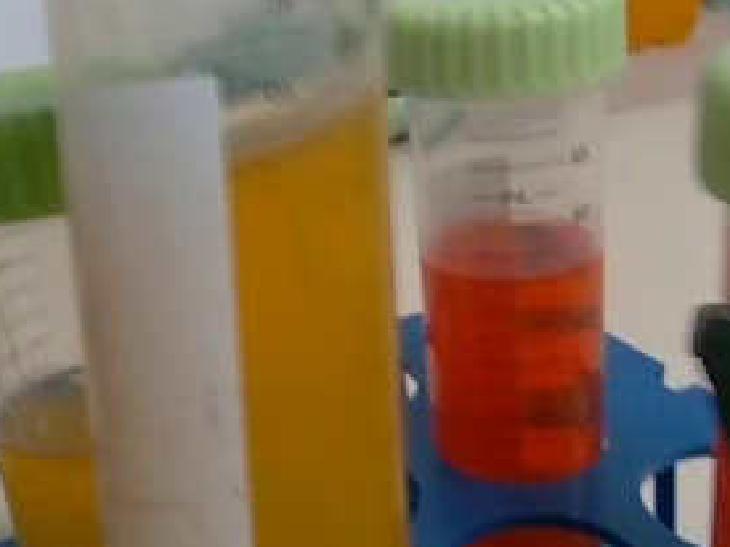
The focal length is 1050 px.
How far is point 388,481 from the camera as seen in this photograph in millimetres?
85

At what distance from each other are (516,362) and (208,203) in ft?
0.307

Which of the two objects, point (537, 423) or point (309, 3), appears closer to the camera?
point (309, 3)

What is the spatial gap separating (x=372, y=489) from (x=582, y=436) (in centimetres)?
8.9

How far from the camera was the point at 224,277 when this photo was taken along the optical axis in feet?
0.242

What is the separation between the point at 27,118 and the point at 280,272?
4.6cm

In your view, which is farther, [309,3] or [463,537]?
[463,537]

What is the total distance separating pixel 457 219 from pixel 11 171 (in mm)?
67

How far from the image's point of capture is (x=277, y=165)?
74 mm

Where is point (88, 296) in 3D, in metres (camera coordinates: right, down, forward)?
(-0.021, 0.002, 0.077)

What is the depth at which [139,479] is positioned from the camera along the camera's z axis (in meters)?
0.078

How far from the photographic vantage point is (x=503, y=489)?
6.41 inches

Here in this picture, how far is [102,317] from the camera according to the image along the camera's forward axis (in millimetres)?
76

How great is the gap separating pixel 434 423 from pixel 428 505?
0.017m

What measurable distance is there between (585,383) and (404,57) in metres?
0.057

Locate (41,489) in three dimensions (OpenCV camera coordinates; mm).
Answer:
(-40, 27, 128)

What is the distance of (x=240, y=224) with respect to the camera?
73mm

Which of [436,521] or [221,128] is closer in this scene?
[221,128]

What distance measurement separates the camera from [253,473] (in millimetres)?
77

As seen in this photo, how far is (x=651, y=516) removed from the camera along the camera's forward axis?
158 mm

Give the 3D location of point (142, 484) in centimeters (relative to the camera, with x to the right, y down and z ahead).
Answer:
(-1.7, 1.6, 7.8)
